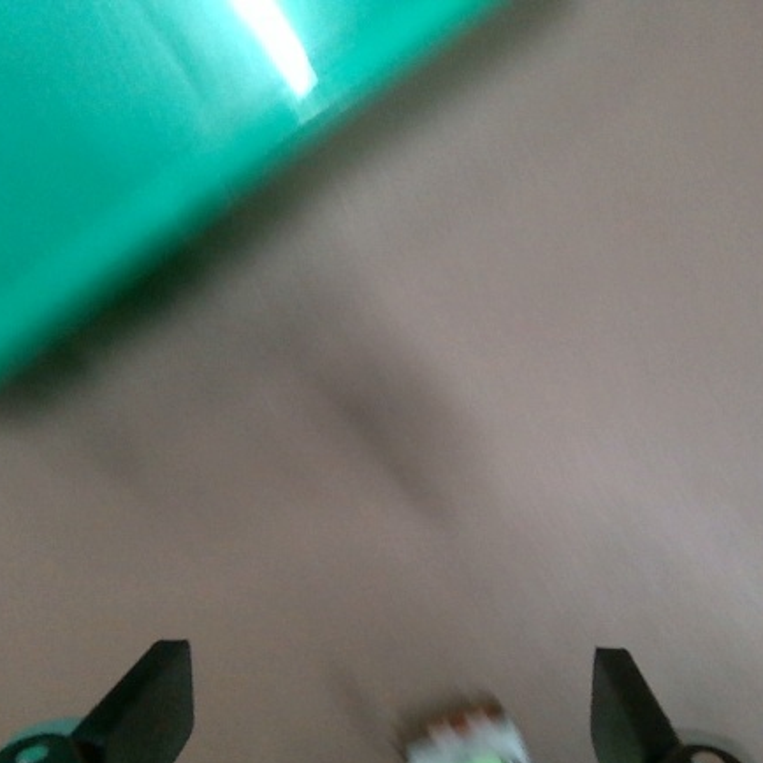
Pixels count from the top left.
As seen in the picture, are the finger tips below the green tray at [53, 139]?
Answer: yes
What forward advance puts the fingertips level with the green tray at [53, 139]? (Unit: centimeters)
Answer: about 5.5 cm
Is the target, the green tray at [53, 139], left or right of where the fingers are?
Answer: left
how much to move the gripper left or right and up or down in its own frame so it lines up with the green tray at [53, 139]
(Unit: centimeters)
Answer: left by 10.7 cm; up by 14.6 cm
